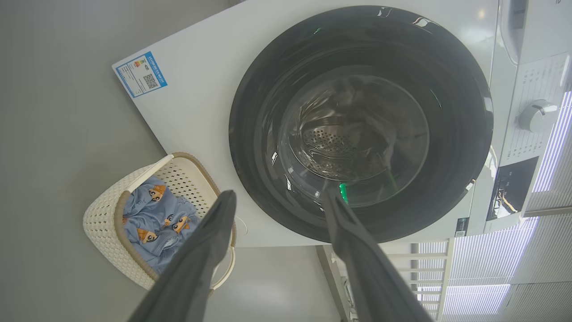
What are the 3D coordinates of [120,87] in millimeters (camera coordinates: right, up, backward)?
(-363, 152, -485)

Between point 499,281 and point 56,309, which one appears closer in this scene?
point 56,309

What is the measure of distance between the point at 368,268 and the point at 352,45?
1.100 ft

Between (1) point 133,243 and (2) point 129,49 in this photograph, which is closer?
(1) point 133,243

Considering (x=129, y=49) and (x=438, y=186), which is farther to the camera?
(x=129, y=49)

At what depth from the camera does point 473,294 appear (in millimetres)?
1613

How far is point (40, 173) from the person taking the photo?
1.090 ft

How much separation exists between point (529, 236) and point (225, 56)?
1998mm

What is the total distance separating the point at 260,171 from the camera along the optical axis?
0.475 m

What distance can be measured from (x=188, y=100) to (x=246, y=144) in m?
0.149

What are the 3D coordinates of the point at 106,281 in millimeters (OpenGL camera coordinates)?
(-326, -231, -393)

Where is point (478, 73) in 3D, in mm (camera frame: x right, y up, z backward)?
(285, 121, -315)

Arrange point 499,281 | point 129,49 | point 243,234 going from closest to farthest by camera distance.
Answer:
point 129,49, point 243,234, point 499,281

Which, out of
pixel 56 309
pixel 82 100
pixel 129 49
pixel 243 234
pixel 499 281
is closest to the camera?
pixel 56 309

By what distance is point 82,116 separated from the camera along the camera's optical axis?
1.327 feet

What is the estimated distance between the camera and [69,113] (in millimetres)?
384

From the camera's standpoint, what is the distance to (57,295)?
323 millimetres

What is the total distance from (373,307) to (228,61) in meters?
0.412

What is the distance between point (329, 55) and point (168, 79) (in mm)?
311

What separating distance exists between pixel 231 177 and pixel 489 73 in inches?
20.56

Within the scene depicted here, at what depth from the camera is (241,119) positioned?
415 millimetres

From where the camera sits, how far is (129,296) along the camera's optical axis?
0.427 meters

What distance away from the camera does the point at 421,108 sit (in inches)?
15.09
